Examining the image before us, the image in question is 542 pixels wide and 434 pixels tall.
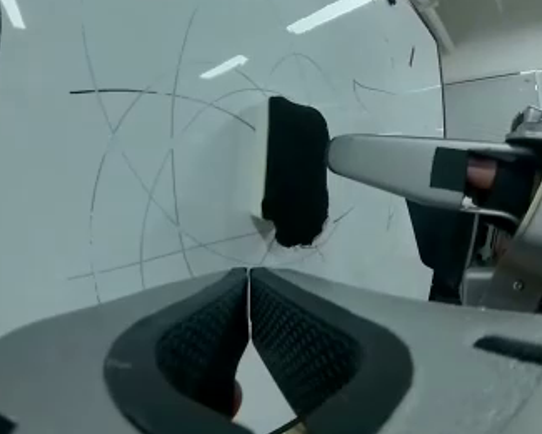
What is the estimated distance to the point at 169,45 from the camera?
157 mm

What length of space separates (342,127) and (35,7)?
348 mm

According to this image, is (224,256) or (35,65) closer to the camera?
(35,65)

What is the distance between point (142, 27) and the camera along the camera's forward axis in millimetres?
139

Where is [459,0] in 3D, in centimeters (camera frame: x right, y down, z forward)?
(221.7, -218.4, 179.2)

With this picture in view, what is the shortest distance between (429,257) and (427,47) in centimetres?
73.3

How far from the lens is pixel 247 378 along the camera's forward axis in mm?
286

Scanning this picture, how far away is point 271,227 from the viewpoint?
262 millimetres

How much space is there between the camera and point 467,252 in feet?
0.518

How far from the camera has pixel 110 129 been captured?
0.147 metres

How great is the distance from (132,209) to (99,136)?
5.8 centimetres

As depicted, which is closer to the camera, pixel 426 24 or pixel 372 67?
pixel 372 67

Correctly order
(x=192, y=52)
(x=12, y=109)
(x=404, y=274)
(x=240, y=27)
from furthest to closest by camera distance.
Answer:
(x=404, y=274) → (x=240, y=27) → (x=192, y=52) → (x=12, y=109)

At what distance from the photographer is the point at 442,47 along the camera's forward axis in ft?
6.922

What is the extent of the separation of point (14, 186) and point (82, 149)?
0.172ft

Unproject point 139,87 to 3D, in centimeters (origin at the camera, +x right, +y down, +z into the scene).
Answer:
(-9.7, -9.1, 15.1)

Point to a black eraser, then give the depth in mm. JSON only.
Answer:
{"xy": [294, 169], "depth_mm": 214}

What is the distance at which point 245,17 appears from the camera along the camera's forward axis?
0.637ft
